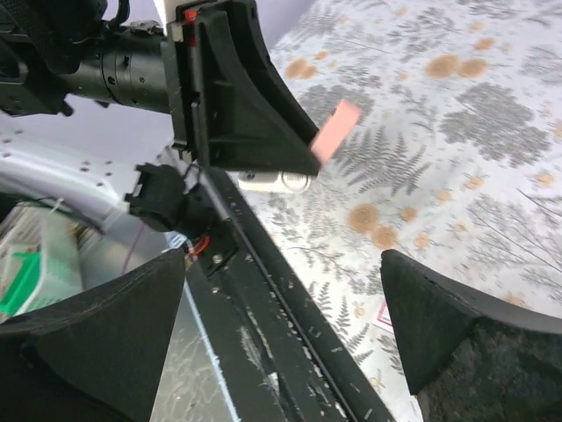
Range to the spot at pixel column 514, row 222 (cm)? 34 cm
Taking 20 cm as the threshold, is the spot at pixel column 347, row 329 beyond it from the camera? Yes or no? Yes
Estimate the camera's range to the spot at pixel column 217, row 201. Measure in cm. 62 cm
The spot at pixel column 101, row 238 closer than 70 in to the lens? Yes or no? Yes
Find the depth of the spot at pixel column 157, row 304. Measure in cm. 12 cm
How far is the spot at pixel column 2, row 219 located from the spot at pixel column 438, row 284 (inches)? 61 in
